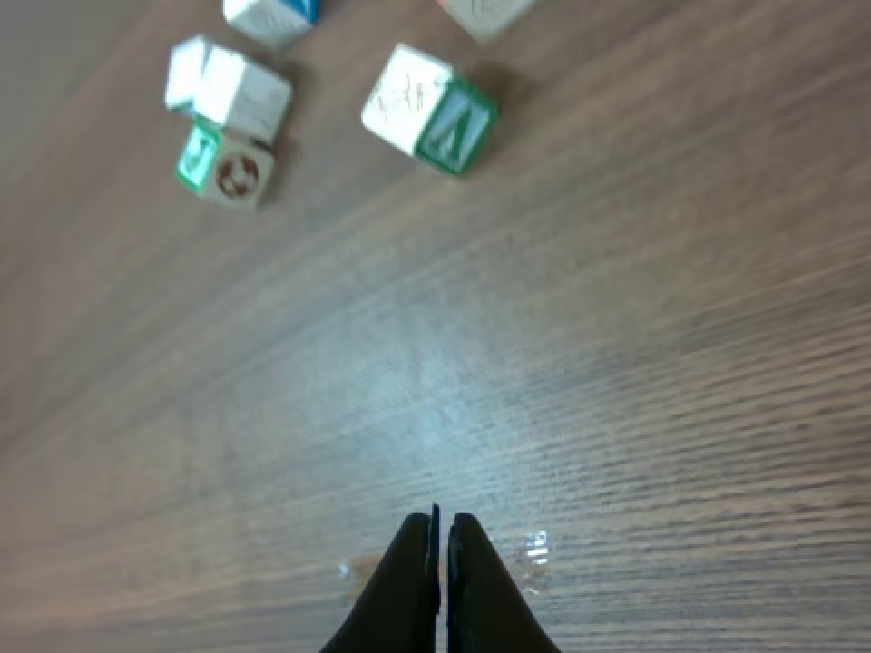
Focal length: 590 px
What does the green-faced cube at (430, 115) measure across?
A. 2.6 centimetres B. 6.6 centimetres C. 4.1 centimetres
C
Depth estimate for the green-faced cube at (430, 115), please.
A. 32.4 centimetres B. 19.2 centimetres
B
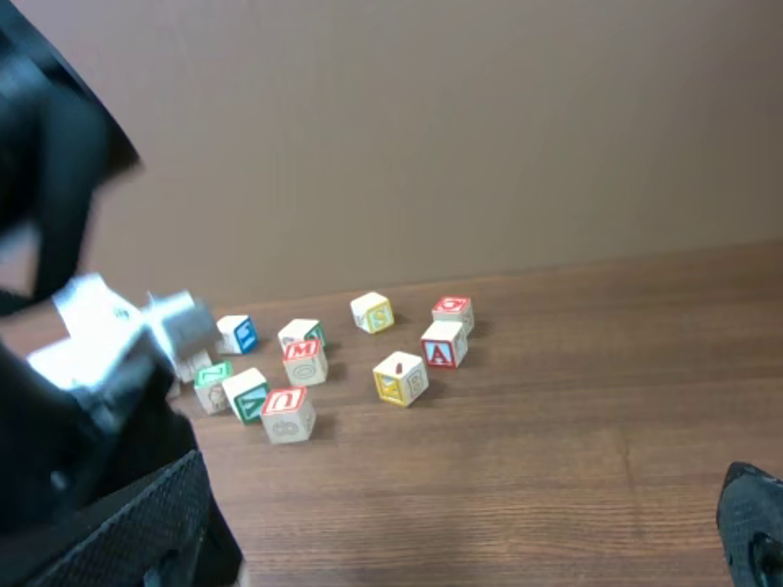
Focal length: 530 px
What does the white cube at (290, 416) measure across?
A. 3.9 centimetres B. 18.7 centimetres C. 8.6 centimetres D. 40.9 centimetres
A
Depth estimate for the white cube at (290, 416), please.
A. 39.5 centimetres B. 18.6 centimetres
A
